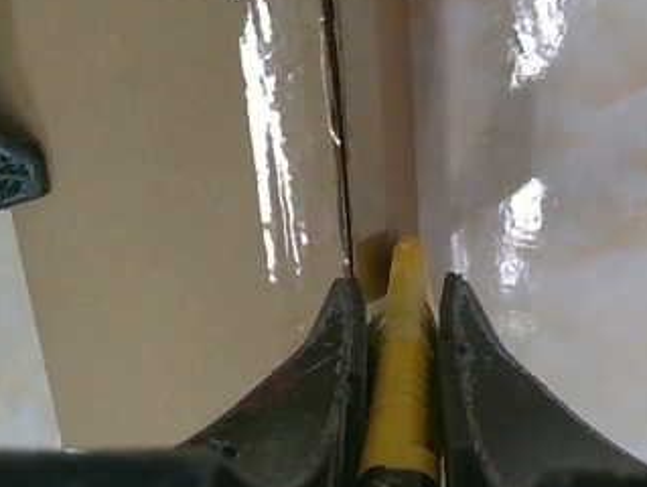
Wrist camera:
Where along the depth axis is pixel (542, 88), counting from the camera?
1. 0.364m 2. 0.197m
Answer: 2
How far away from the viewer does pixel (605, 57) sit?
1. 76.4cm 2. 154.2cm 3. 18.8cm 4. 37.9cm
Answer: 3
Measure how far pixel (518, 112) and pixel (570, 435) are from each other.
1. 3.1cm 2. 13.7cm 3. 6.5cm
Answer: 2
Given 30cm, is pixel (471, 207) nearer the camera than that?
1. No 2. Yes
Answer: 2
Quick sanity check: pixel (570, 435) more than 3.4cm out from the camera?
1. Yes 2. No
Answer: 1
